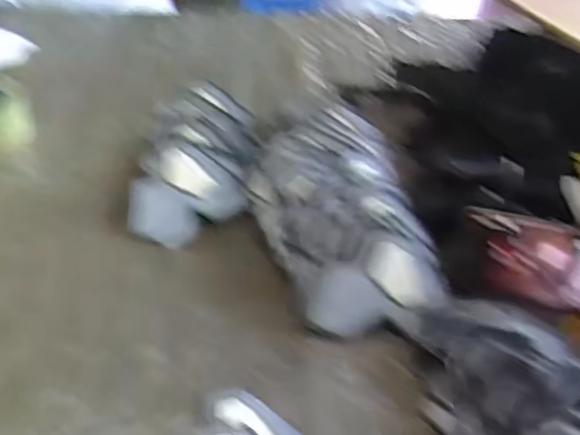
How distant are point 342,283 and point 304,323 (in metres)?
0.051

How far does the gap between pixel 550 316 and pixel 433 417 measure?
0.501 ft

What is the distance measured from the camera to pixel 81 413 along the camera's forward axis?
1.716 feet

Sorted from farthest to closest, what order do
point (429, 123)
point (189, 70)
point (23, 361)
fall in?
point (189, 70) → point (429, 123) → point (23, 361)

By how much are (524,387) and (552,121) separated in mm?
396

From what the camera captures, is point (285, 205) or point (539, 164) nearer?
point (285, 205)

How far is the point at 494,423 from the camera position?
0.526 meters

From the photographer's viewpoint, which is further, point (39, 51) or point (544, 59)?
point (39, 51)

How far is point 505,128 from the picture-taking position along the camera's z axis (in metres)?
0.870

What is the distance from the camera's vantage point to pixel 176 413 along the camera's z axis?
0.533 metres

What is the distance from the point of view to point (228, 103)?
74.9cm

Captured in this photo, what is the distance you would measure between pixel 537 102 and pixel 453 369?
1.348 ft

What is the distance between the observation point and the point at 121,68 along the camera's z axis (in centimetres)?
96.7

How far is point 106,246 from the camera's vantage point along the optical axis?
26.31 inches

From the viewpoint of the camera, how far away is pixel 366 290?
0.612 meters

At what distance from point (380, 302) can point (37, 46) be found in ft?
2.458

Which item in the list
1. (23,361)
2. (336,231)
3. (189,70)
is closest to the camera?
(23,361)

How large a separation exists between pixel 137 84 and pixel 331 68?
0.299 meters

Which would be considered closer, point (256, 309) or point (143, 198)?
point (256, 309)

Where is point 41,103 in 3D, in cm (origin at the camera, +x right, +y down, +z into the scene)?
(-36.2, -16.5, 86.4)

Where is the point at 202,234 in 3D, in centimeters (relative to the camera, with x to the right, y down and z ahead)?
(-10.0, 1.9, 70.1)

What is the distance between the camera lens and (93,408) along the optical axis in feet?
1.728

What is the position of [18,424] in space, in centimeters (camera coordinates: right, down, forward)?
(-22.7, 17.3, 51.2)
